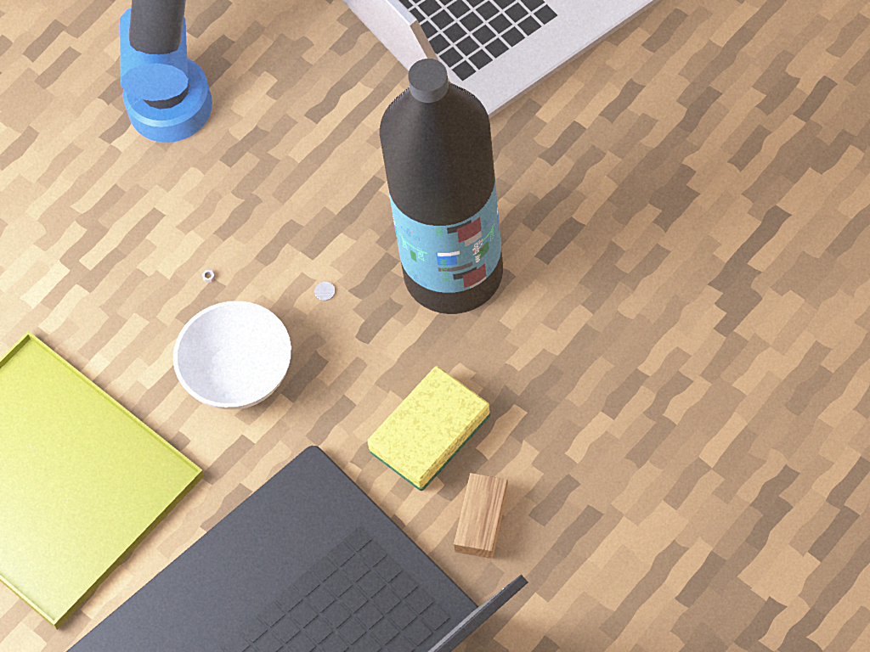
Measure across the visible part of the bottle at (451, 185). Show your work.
Actual span ≈ 8.6 cm
Opposite edges: (389, 191), (495, 181)
Span in pixels = √((495 - 389)² + (191 - 181)²) = 106 px
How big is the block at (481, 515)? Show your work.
Actual span ≈ 6.9 cm
Opposite edges: (472, 555), (490, 476)
Span in pixels = √((490 - 472)² + (555 - 476)²) = 81 px
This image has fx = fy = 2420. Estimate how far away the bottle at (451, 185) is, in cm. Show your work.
Distance = focal length × actual span / span in pixels = 2420 × 8.6 / 106 = 196.3 cm
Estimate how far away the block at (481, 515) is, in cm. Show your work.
Distance = focal length × actual span / span in pixels = 2420 × 6.9 / 81 = 206.1 cm
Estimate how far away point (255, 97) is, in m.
2.217
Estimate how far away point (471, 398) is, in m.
2.035
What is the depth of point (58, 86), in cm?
223.8
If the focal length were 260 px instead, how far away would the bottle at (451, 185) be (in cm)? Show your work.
Distance = focal length × actual span / span in pixels = 260 × 8.6 / 106 = 21.1 cm
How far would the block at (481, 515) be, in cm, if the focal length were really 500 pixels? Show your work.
Distance = focal length × actual span / span in pixels = 500 × 6.9 / 81 = 42.6 cm
